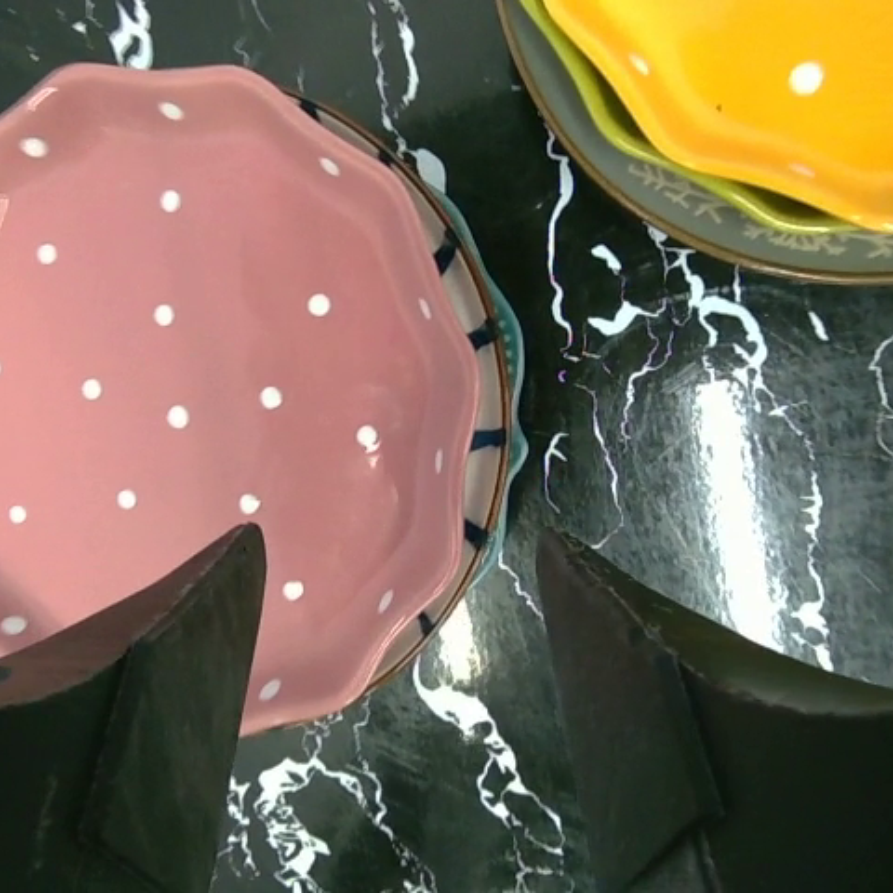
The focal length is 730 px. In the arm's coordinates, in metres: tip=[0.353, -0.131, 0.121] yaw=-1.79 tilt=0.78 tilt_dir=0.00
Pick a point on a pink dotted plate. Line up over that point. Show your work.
Pink dotted plate: pixel (172, 354)
Going straight down, the gripper lands at: (442, 507)
Error right in the picture ≈ -0.085 m
Error up in the picture ≈ 0.041 m
Picture right, in the arm's axes = (cos(yaw), sin(yaw)) = (cos(-1.79), sin(-1.79)) = (-0.217, -0.976)
Picture up, in the arm's axes = (-sin(yaw), cos(yaw)) = (0.976, -0.217)
Move = error right × picture right + error up × picture up = -0.085 × (-0.217, -0.976) + 0.041 × (0.976, -0.217) = (0.058, 0.074) m
Target = tip + move = (0.353, -0.131) + (0.058, 0.074) = (0.411, -0.057) m
Length of the move = √(0.058² + 0.074²) = 0.094 m
Lined up before the move (within 0.02 m)? 0.094 ≥ 0.02, so no
